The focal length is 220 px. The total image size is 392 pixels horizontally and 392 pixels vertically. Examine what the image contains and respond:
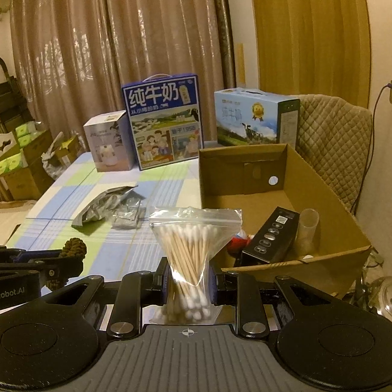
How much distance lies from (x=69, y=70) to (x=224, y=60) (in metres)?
1.220

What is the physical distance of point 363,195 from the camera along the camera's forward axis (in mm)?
835

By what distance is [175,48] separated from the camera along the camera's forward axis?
4.480 ft

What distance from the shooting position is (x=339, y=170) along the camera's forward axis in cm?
81.2

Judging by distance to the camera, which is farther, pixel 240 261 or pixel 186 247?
pixel 240 261

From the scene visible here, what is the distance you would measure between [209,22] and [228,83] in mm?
475

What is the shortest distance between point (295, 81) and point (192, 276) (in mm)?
846

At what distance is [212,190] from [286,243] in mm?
270

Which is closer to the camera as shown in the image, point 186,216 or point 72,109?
point 186,216

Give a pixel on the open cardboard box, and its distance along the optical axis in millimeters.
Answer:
(336, 205), 307 millimeters

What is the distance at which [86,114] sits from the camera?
1.656m

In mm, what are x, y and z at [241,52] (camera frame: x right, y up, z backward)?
(231, 726, -956)

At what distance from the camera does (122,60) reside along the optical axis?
54.26 inches

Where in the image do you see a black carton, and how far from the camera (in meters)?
[271,238], 0.322 meters

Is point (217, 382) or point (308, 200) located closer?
point (217, 382)

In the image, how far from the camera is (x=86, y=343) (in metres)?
0.044

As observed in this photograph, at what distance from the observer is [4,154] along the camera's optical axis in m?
1.119

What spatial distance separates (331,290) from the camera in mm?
259

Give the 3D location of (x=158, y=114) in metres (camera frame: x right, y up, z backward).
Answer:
(-0.112, 0.247, -0.645)
